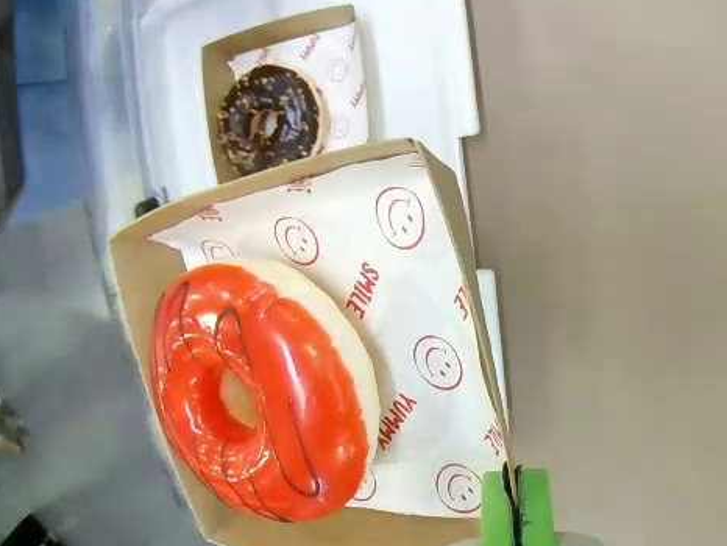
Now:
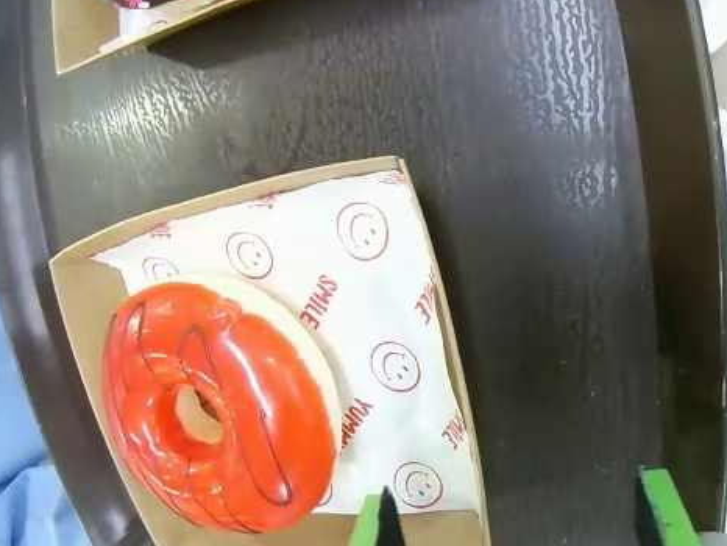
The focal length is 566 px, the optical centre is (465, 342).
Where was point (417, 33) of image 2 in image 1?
out of view
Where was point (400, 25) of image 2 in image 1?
out of view
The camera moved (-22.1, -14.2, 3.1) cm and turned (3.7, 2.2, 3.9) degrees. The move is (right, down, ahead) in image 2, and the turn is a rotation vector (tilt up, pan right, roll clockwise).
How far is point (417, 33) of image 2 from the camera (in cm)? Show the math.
In image 1: out of view, so can't triangulate
Estimated depth ~ 18.1 cm
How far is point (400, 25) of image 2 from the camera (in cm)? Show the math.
In image 1: out of view, so can't triangulate
Estimated depth ~ 18.1 cm
